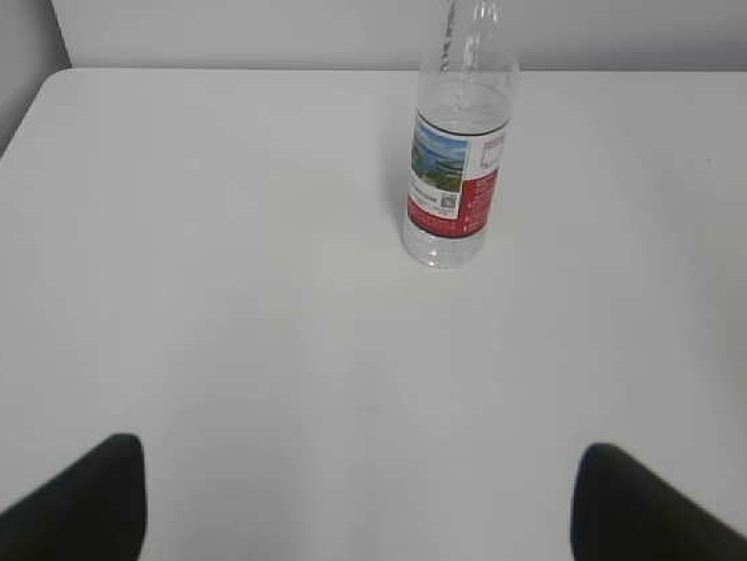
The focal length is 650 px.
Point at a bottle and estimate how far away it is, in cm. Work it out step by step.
Position in the image: (461, 173)
Edge pixels: (413, 127), (505, 137)
Span in pixels = √((505 − 413)² + (137 − 127)²) = 93 px
Actual span ≈ 6.0 cm
Distance = focal length × actual span ÷ span in pixels = 650 × 6.0 ÷ 93 = 41.9 cm
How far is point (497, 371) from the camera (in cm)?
43.2
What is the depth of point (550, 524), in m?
0.36
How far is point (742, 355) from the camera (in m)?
0.44
